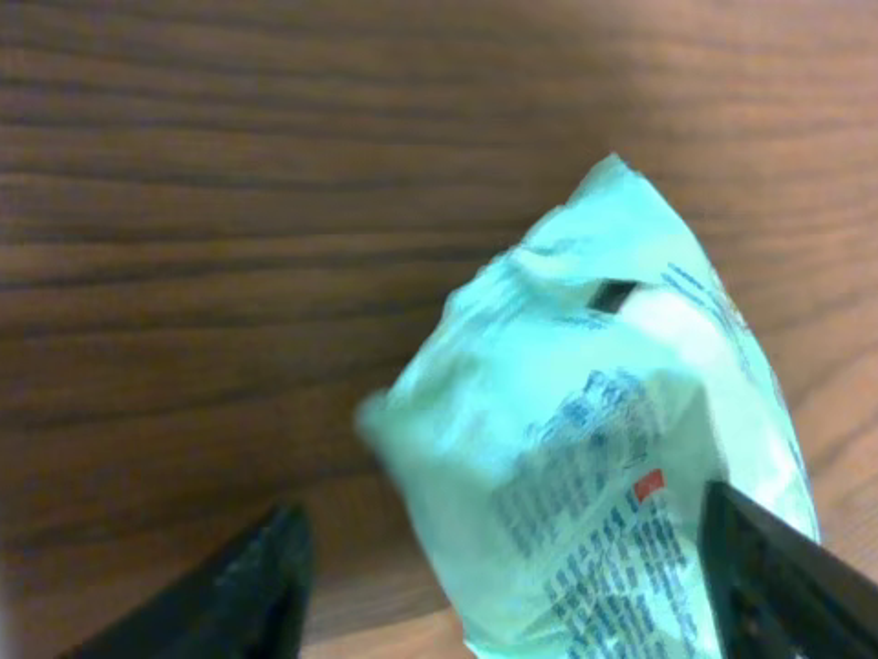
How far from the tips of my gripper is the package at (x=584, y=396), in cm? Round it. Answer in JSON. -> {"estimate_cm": 3}
